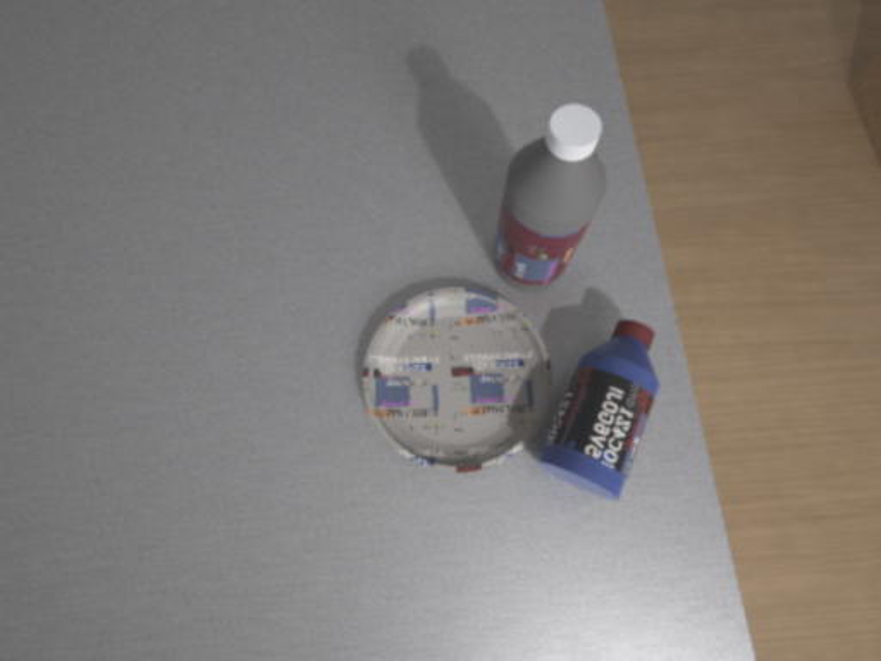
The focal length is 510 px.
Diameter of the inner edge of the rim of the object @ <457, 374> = 14.3cm
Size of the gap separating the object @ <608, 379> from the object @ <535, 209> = 6.1cm
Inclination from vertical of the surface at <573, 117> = 90 deg
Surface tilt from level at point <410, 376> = 0 deg
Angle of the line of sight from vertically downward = 18 deg
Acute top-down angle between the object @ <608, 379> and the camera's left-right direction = 64 deg
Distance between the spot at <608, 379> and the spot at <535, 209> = 13.1cm
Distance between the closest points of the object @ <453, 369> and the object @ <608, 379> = 0.9cm
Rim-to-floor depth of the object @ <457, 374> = 1.2cm
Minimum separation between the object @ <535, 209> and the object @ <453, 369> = 2.0cm
